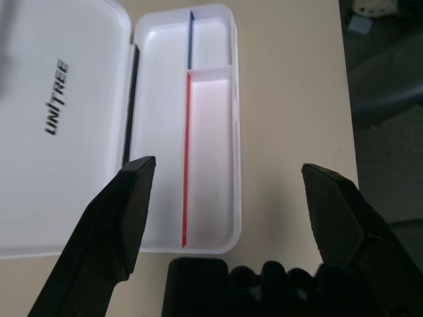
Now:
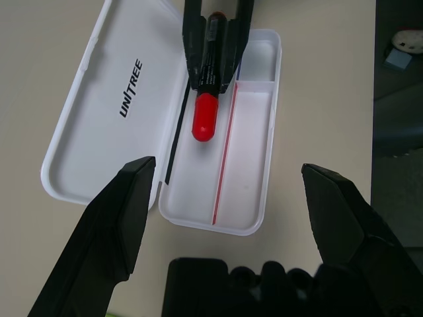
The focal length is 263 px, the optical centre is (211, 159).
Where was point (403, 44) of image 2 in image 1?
[363, 9]
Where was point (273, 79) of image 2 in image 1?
[230, 63]
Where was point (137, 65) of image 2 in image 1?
[61, 67]
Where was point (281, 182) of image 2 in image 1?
[256, 184]
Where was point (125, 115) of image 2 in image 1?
[53, 132]
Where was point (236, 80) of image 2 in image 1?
[189, 70]
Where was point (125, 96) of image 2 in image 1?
[50, 109]
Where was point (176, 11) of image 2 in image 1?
out of view
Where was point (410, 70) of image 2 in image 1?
[372, 35]
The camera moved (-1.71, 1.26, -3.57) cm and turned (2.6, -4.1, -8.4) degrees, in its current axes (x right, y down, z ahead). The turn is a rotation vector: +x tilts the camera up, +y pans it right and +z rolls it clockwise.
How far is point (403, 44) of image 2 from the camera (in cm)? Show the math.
Match in image 1: (363, 9)
Lens distortion: small
Without the rotation = (363, 9) rotated by (-2.6, 4.1, 8.4) degrees = (406, 43)
Parallax in x = 406 - 403 = 3 px, too small to triangulate
Estimated depth: about 101.2 cm
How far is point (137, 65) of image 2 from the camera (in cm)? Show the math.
Match in image 1: (61, 67)
Lens distortion: small
Without the rotation = (61, 67) rotated by (-2.6, 4.1, 8.4) degrees = (100, 65)
Parallax in x = 100 - 137 = -37 px
Pixels from centre = 100 - 211 = -111 px
Depth = (focal length * move right - pixels from centre * move ahead) / parallax = (263 * (-1.71) - (-111) * (-3.57)) / (-37) = (-449.73 - 396.27) / (-37) = -846 / (-37) = 22.9 cm
